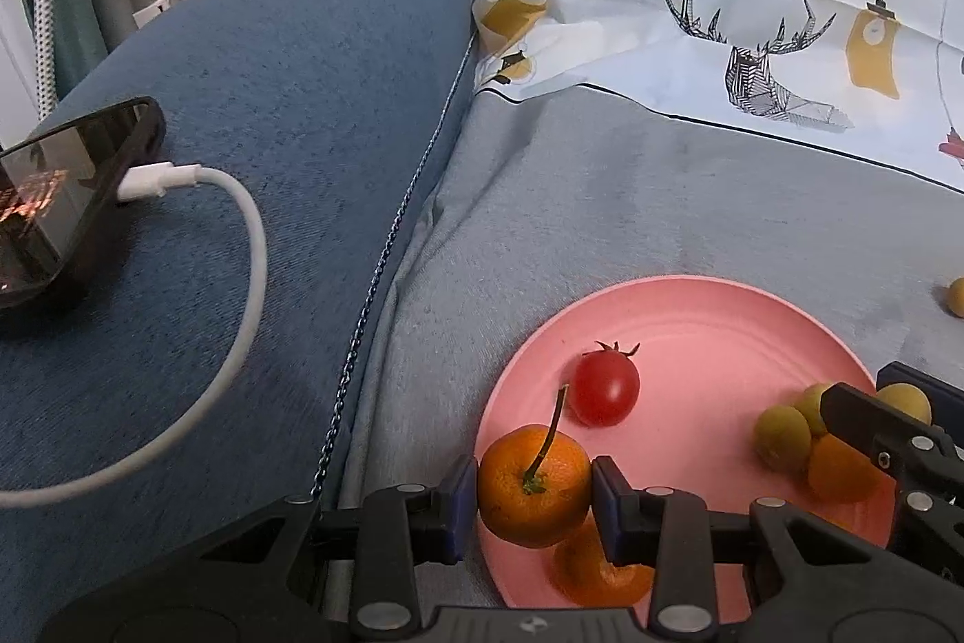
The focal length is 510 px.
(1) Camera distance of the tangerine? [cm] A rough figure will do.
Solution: The depth is 14 cm.
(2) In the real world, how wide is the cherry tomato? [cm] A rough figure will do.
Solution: Probably around 3 cm.
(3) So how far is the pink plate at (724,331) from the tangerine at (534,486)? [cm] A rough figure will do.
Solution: 15 cm
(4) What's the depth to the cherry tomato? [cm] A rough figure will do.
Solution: It's about 22 cm away.
